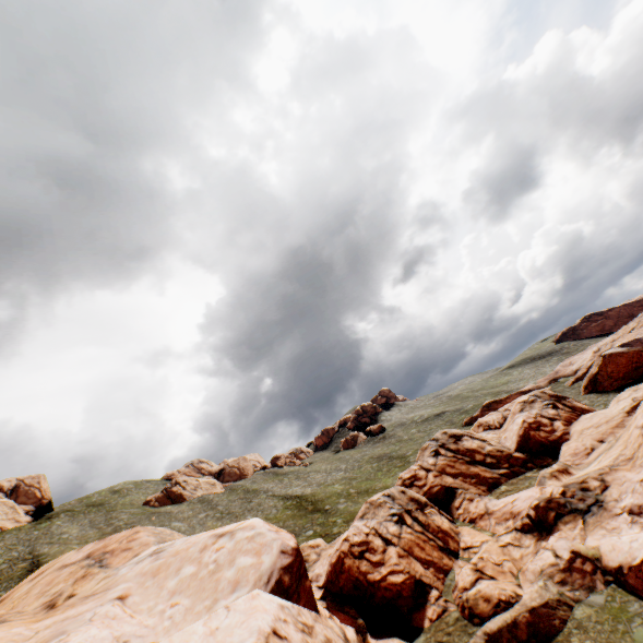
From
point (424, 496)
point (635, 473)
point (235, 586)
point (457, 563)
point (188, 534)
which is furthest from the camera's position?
point (188, 534)

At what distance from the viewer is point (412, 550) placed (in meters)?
31.3

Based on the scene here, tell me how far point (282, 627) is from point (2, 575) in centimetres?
7731

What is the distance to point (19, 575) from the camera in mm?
53556

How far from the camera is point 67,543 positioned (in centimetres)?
6332

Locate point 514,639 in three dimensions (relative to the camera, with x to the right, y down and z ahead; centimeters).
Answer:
(1196, 1975, 2196)

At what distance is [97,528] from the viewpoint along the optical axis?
226ft

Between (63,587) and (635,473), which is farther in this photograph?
(635,473)

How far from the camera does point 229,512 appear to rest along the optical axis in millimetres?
66597

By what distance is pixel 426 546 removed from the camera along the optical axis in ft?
106

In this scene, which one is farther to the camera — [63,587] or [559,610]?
[559,610]

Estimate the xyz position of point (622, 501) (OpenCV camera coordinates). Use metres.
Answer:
(23.02, 13.85, 27.11)

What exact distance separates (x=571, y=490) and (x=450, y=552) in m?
12.1

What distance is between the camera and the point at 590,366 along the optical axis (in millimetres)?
65664

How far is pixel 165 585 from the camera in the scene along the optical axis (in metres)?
14.1

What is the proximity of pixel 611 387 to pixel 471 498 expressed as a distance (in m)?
35.1

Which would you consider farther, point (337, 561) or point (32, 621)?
point (337, 561)

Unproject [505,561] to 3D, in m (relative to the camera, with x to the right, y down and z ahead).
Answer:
(14.84, 19.44, 28.49)

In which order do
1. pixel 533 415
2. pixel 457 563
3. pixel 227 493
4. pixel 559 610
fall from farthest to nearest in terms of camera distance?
1. pixel 227 493
2. pixel 533 415
3. pixel 457 563
4. pixel 559 610

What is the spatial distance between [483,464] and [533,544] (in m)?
15.8

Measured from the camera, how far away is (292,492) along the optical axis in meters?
67.2

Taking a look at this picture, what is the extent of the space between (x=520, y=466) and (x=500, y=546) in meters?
15.8

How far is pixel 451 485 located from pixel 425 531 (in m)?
10.8
